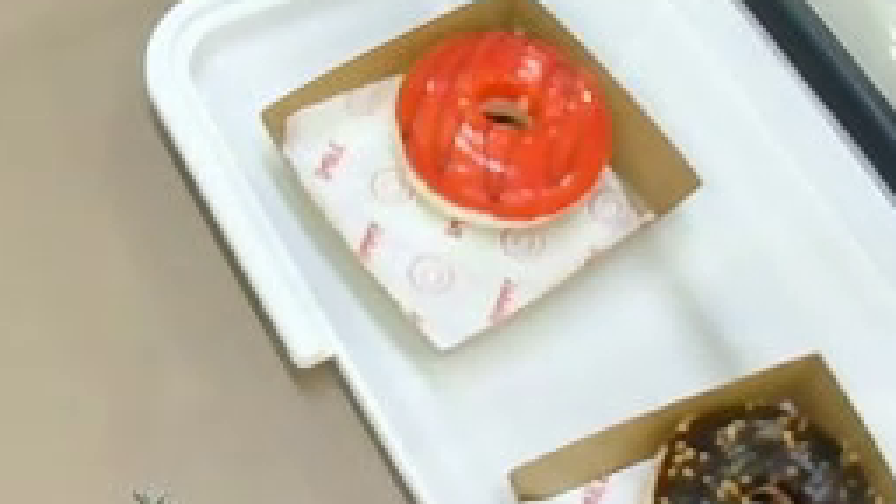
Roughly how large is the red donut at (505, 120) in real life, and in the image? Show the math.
True span ≈ 8.8 cm
Edges: (400, 127), (610, 127)
Apparent span = 610 - 400 = 210 px
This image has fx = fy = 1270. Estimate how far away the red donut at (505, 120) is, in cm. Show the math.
Distance from the camera = focal length × true span / apparent span = 1270 × 8.8 / 210 = 53.2 cm
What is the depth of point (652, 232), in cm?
54.7
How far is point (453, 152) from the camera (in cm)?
51.4
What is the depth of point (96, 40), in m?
0.559
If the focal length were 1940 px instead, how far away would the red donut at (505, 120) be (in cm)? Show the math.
Distance from the camera = focal length × true span / apparent span = 1940 × 8.8 / 210 = 81.3 cm
